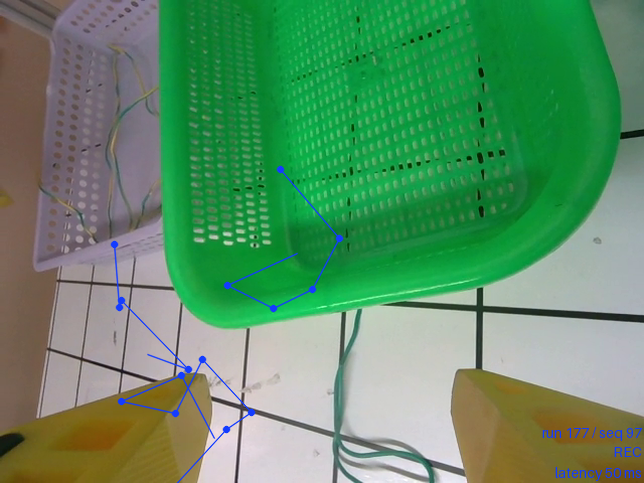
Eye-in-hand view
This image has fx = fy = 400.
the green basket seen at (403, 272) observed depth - 18.0 centimeters
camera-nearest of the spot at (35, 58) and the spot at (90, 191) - The spot at (90, 191)
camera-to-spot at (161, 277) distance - 44.4 centimeters
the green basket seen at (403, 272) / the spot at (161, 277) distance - 34.2 centimeters
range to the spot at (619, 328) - 20.8 centimeters
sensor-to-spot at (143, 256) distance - 46.7 centimeters
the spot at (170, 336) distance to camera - 42.0 centimeters
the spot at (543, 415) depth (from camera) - 7.0 centimeters
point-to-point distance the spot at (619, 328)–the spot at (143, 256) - 45.1 centimeters
